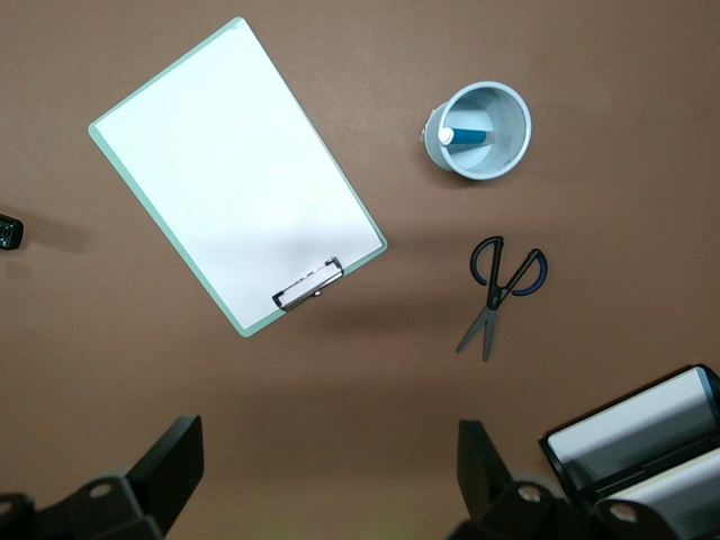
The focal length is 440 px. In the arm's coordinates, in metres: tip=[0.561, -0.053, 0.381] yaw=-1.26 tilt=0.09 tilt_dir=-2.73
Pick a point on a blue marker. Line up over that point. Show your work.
Blue marker: at (451, 135)
Spot straight below the gripper: (347, 258)
Offset right in the picture ≈ 0.098 m
Offset up in the picture ≈ 0.132 m
Picture right, in the arm's axes = (cos(yaw), sin(yaw)) = (cos(-1.26), sin(-1.26)) = (0.306, -0.952)
Picture up, in the arm's axes = (-sin(yaw), cos(yaw)) = (0.952, 0.306)
Move = offset right · picture right + offset up · picture up = 0.098 · (0.306, -0.952) + 0.132 · (0.952, 0.306) = (0.156, -0.053) m
New position = tip + move = (0.561, -0.053) + (0.156, -0.053) = (0.717, -0.106) m
Length of the move = √(0.156² + (-0.053)²) = 0.165 m
Lined up already (within 0.02 m)? 0.165 ≥ 0.02, so no
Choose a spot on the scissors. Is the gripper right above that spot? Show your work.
Scissors: at (496, 293)
Spot straight below the gripper: (347, 258)
Offset right in the picture ≈ 0.187 m
Offset up in the picture ≈ -0.046 m
Picture right, in the arm's axes = (cos(yaw), sin(yaw)) = (cos(-1.26), sin(-1.26)) = (0.306, -0.952)
Picture up, in the arm's axes = (-sin(yaw), cos(yaw)) = (0.952, 0.306)
Move = offset right · picture right + offset up · picture up = 0.187 · (0.306, -0.952) + (-0.046) · (0.952, 0.306) = (0.013, -0.192) m
New position = tip + move = (0.561, -0.053) + (0.013, -0.192) = (0.574, -0.245) m
Length of the move = √(0.013² + (-0.192)²) = 0.192 m
Lined up (within 0.02 m)? 0.192 ≥ 0.02, so no
